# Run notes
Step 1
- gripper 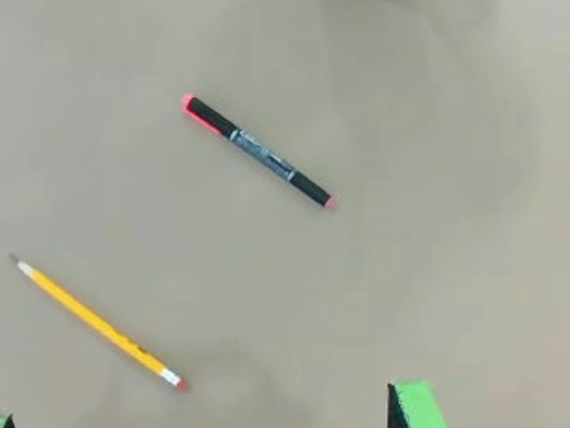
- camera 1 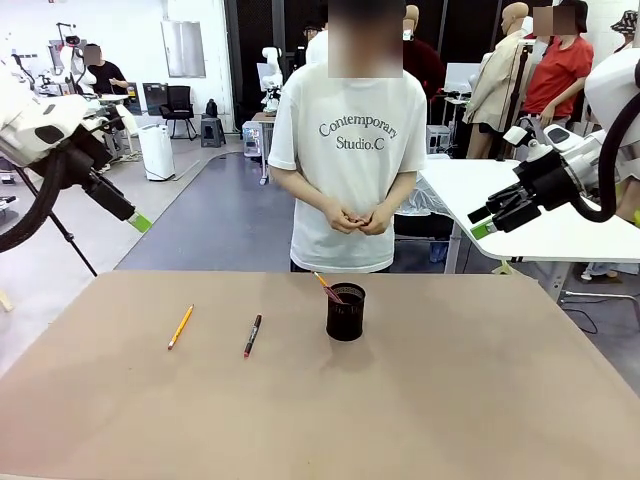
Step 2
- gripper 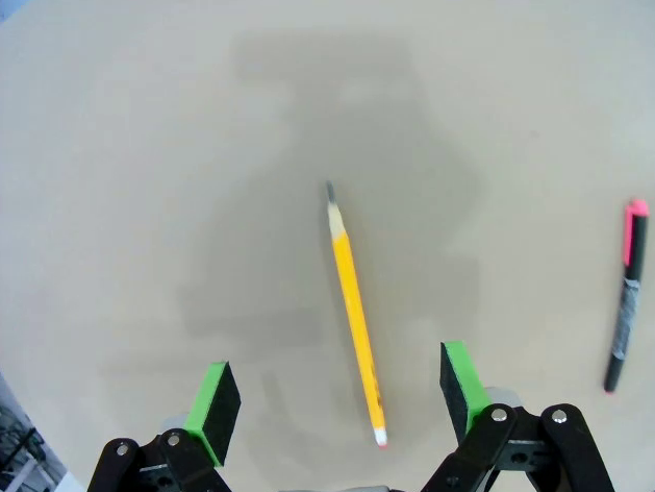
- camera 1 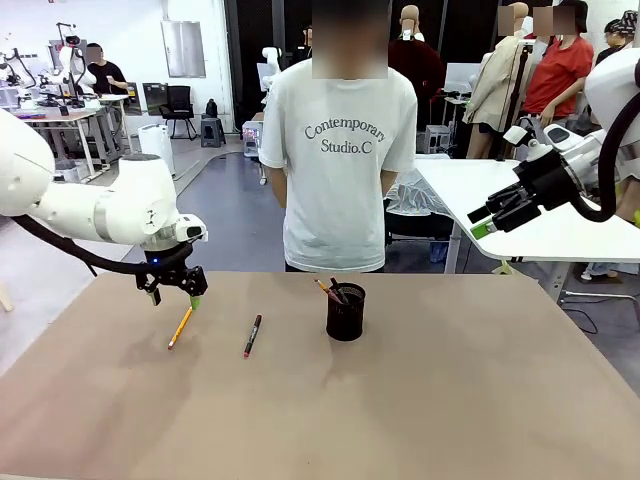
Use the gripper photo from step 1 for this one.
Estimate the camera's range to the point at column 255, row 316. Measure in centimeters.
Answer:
46.9 cm.
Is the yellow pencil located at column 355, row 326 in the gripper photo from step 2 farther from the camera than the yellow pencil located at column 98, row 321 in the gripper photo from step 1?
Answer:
No.
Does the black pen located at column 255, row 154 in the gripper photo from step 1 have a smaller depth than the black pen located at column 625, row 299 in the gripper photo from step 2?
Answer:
No.
